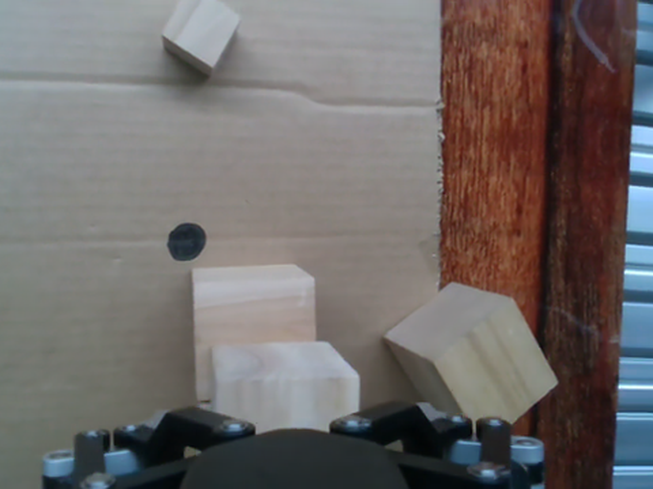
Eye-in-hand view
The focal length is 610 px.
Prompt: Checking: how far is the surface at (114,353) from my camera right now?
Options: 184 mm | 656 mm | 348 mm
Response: 348 mm

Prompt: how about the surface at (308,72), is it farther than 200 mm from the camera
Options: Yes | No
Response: Yes

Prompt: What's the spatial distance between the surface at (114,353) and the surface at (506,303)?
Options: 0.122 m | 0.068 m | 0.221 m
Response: 0.221 m

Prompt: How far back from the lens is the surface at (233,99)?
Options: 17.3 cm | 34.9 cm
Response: 34.9 cm

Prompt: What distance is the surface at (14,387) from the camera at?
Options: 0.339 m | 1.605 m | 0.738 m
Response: 0.339 m

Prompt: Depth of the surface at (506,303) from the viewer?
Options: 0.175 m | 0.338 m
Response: 0.338 m

